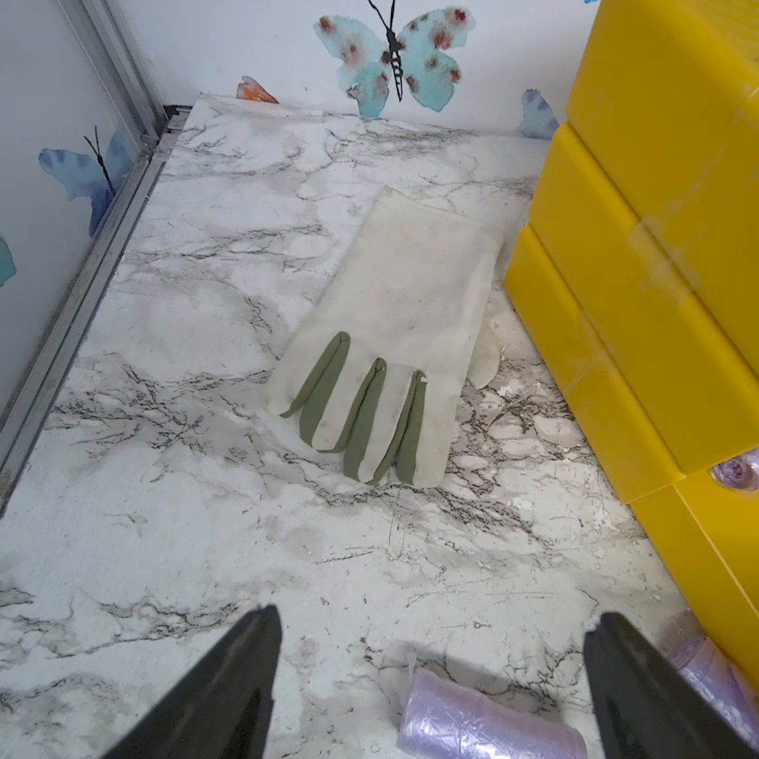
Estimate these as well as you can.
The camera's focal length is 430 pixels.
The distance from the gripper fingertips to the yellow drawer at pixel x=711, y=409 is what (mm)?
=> 188
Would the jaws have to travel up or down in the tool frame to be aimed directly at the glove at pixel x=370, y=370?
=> down
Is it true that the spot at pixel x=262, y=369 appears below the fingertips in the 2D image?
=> no
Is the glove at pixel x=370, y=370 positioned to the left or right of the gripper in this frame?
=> left
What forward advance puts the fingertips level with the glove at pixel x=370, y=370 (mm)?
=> 242
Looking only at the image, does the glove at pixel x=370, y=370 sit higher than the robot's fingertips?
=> yes
